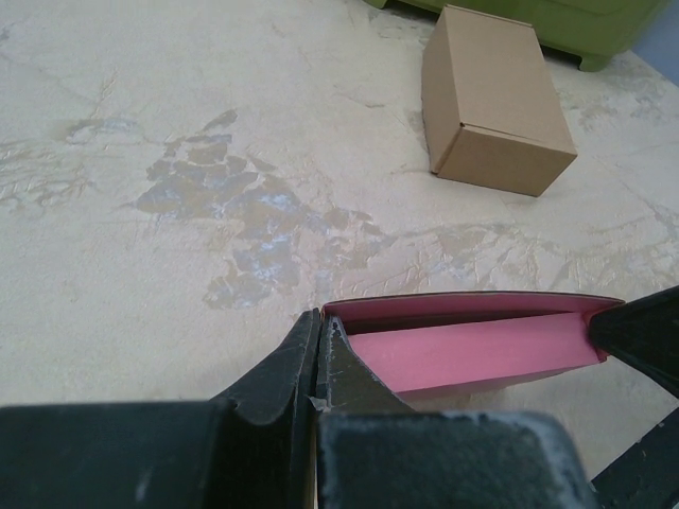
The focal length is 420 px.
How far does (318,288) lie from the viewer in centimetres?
25.8

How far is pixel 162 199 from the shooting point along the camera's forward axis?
27.1cm

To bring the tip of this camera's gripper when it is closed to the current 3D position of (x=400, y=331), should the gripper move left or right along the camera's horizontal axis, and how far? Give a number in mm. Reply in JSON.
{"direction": "right", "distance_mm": 29}

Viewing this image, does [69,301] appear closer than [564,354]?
No

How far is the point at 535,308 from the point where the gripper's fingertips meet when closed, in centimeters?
9.2

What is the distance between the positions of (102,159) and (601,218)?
38.8 centimetres

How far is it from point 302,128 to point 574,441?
0.286 metres

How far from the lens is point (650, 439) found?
248 millimetres

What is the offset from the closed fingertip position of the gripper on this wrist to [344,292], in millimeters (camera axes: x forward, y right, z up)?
(112, 7, 3)

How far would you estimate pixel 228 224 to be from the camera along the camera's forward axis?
0.270 m

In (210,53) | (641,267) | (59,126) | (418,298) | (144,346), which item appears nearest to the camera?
(418,298)

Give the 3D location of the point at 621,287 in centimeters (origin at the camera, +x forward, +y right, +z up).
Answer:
(30.8, 20.7, -2.3)

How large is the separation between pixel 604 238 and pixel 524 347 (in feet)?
0.724

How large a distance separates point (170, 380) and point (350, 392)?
16.5 cm

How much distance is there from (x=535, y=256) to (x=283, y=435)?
0.297 metres

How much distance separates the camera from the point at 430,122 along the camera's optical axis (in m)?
0.351

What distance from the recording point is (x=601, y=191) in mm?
365

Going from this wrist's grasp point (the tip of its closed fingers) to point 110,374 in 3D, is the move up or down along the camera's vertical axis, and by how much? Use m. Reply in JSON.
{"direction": "down", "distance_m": 0.035}

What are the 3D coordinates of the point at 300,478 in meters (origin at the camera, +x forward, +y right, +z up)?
(0.069, -0.008, -0.037)

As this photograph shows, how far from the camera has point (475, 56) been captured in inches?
13.62

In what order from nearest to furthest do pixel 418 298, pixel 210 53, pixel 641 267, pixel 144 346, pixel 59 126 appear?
1. pixel 418 298
2. pixel 144 346
3. pixel 59 126
4. pixel 641 267
5. pixel 210 53

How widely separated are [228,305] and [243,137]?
14.2 cm

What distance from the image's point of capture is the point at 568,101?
0.436 meters

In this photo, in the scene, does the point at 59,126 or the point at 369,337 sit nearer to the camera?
the point at 369,337

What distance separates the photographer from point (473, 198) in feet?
1.076

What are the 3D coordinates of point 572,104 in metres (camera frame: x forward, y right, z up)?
(0.434, 0.239, 0.163)

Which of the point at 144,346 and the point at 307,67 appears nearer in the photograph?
the point at 144,346
